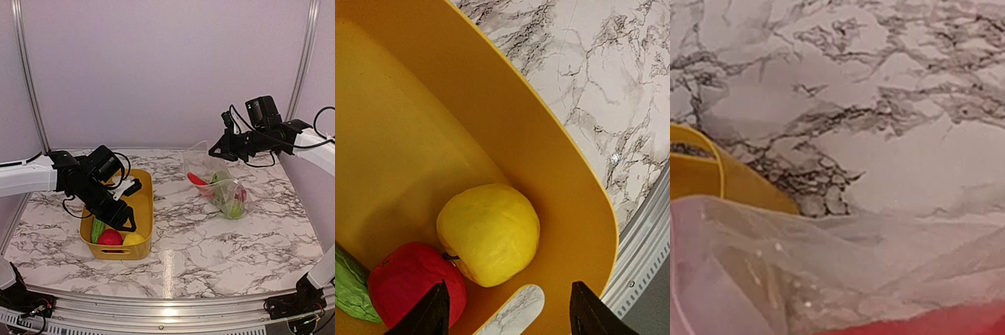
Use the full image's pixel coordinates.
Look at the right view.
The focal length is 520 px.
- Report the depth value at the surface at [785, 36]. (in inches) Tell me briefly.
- It's roughly 19.1 in from the lens.
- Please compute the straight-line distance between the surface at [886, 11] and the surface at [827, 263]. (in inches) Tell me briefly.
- Roughly 8.6 in.
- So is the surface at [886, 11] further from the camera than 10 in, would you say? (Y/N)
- Y.
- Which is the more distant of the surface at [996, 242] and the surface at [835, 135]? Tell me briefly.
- That's the surface at [835, 135].
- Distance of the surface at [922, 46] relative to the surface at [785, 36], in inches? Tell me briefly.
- About 5.6 in apart.
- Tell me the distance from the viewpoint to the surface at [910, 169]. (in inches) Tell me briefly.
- 14.9 in.
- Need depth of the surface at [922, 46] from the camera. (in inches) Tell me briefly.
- About 16.0 in from the camera.
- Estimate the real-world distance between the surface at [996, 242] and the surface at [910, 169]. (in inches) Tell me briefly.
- Looks like 3.3 in.
